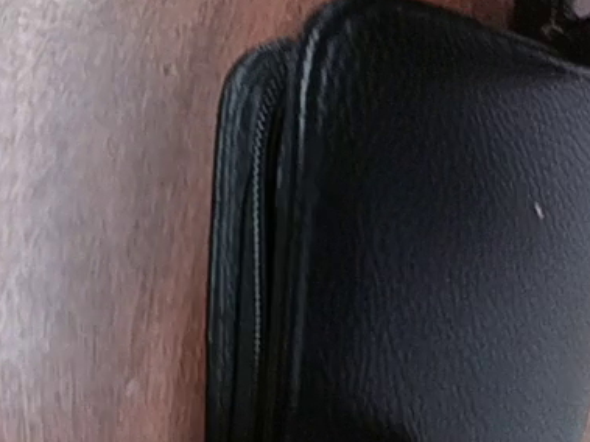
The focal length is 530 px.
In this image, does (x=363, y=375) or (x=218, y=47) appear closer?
(x=363, y=375)

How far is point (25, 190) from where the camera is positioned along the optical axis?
10.8 cm

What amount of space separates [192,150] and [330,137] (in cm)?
4.0

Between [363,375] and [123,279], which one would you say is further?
[123,279]

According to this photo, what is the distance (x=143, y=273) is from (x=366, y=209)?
0.055 m

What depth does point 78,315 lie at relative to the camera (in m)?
0.114

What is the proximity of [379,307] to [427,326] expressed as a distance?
12 mm

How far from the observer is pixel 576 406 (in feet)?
0.410

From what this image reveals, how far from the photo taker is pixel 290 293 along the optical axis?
0.294 ft

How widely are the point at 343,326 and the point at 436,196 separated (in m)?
0.030

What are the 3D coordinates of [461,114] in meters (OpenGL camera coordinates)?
(0.033, 0.021, -0.099)

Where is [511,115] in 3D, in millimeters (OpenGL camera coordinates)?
(46, 22, -105)

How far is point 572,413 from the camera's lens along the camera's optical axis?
0.407 feet

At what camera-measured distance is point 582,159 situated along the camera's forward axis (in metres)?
0.117

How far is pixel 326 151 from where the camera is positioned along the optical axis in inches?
3.49

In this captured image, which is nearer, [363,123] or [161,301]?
[363,123]

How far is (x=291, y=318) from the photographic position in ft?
0.294

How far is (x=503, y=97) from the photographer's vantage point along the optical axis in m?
0.104

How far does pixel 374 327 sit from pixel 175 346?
5.1 cm

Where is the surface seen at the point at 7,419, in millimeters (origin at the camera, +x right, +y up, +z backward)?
(-72, -50, -112)

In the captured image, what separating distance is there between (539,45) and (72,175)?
0.113m
